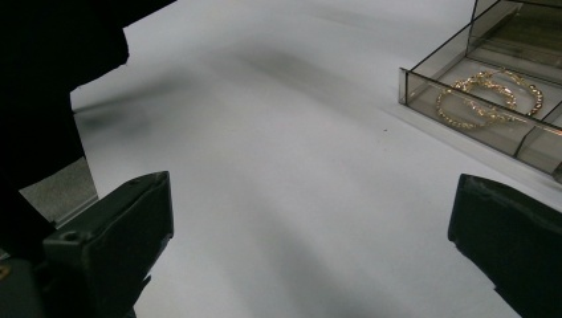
Operator: Which is farther from the spot the photo was taken from, point (x=383, y=153) or point (x=464, y=293)?
Robot: point (x=383, y=153)
Operator: Figure out whether point (x=267, y=109) or point (x=210, y=74) is nearer the camera.
Robot: point (x=267, y=109)
Operator: How far off is point (x=218, y=111) from whoever took this picture? [centimetres]
Robot: 26.3
Operator: Check whether point (x=313, y=93) lies at a greater depth than point (x=410, y=82). Write 1 for yes and 0 for no.
Robot: 1
Operator: Calculate the distance from point (x=210, y=74) to point (x=383, y=153). [centimetres]
Robot: 21.0
